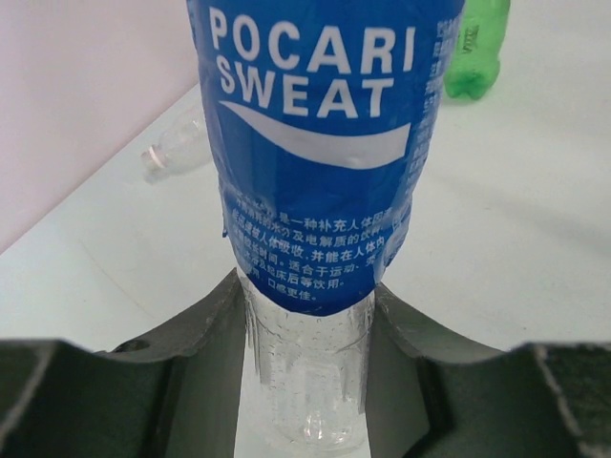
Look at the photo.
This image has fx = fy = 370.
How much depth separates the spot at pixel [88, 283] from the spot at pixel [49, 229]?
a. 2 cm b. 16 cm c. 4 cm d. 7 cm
d
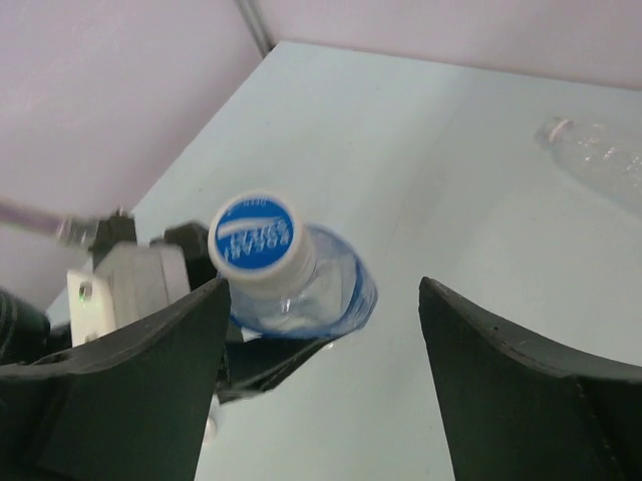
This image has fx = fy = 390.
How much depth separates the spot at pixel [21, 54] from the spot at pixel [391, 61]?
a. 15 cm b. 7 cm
a
